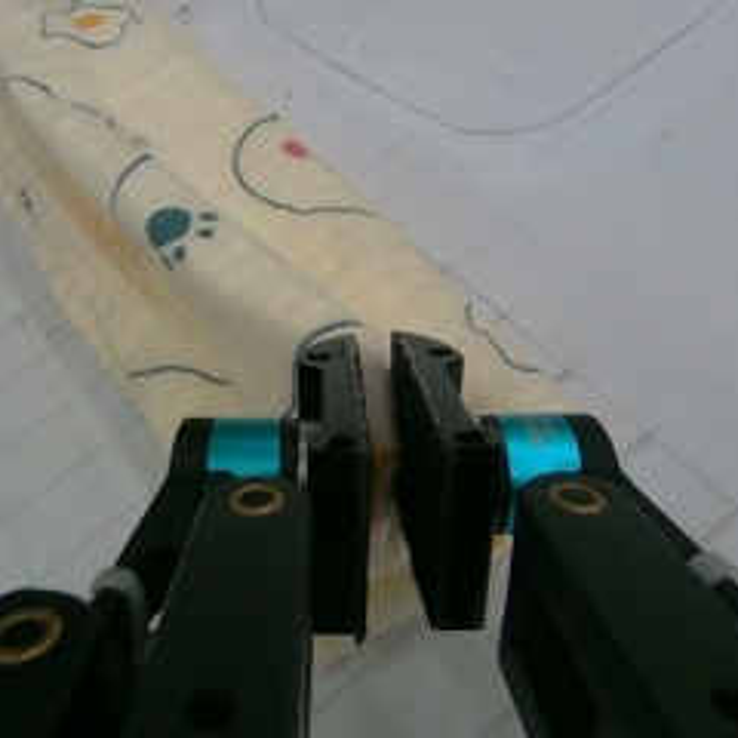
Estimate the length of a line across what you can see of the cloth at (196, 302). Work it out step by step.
True span ≈ 7.4 cm
Endpoints: (123, 383), (324, 163)
Apparent span = sqrt((324 - 123)^2 + (383 - 163)^2) = 298 px
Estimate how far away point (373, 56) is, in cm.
21.1
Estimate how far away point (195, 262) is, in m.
0.133
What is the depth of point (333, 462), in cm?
7.6
